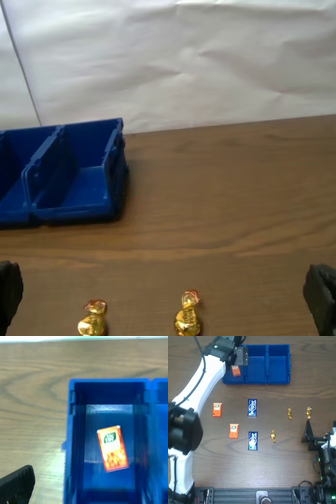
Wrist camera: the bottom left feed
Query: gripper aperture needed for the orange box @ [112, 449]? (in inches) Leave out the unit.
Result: 1.4
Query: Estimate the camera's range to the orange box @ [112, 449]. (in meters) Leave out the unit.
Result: 0.221
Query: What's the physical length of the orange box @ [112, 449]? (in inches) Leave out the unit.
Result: 2.4
